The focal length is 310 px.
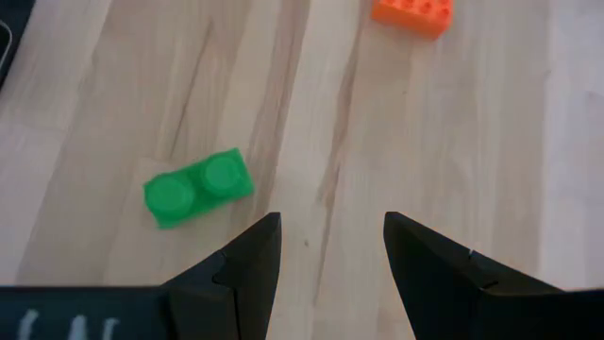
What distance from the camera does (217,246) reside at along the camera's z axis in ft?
0.688

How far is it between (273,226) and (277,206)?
0.130 meters

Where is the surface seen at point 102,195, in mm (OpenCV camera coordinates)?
(-135, 16, 202)

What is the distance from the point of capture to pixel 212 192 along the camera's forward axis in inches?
7.26

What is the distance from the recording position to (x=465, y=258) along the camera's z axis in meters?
0.069

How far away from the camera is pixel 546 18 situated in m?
0.291

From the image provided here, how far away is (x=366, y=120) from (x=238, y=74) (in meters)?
0.106

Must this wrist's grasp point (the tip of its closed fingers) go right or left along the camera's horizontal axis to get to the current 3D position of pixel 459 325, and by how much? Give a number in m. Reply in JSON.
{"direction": "right", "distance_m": 0.022}

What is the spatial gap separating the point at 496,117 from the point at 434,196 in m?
0.096

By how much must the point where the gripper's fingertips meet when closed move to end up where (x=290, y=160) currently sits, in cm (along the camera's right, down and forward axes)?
(-2.0, -2.7, 11.8)

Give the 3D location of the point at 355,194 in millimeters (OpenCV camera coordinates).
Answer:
(39, 17, 232)

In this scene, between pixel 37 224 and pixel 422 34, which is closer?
pixel 37 224

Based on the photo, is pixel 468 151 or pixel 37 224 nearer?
pixel 37 224

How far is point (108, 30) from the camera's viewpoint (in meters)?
0.219

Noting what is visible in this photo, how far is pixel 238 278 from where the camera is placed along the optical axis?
0.061m

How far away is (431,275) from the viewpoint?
7.3 cm

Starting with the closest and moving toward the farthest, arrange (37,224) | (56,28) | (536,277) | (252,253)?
1. (252,253)
2. (37,224)
3. (56,28)
4. (536,277)

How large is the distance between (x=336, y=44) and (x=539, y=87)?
0.194 m

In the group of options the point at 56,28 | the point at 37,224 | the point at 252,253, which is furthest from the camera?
the point at 56,28

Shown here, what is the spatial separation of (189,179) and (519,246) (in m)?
0.263

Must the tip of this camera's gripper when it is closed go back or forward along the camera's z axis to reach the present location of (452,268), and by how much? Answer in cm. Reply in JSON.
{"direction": "back", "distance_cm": 4.4}

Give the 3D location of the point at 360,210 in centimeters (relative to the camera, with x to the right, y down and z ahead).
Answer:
(4.3, 2.9, 23.1)

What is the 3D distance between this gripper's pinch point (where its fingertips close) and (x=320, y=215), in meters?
0.117

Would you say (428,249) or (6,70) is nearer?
(428,249)

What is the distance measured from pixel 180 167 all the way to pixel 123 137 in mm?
45

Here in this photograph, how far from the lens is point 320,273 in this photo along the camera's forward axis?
0.218m

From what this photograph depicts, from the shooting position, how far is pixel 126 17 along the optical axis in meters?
0.223
